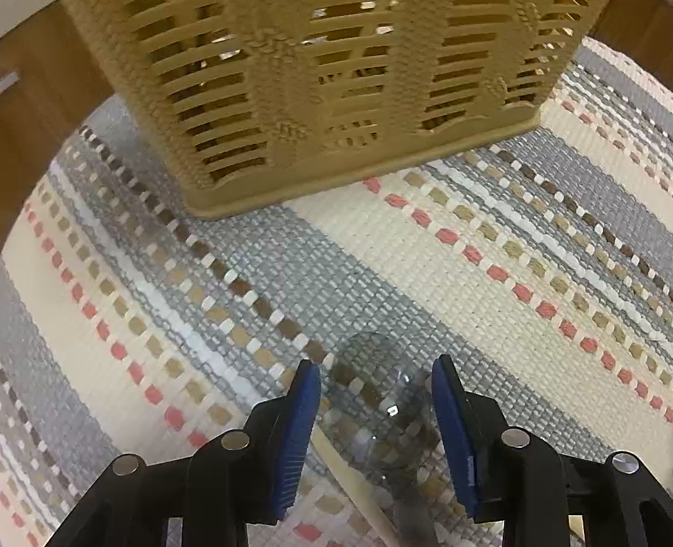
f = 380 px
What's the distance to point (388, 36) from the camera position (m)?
I'd say 0.092 m.
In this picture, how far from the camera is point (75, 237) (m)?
Roughly 0.155 m from the viewpoint.
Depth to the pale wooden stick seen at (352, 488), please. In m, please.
Its depth is about 0.117 m.
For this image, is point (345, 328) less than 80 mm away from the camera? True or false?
false
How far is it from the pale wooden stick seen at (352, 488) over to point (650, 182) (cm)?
They're about 22.4 cm apart.
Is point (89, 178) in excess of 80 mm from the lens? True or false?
true
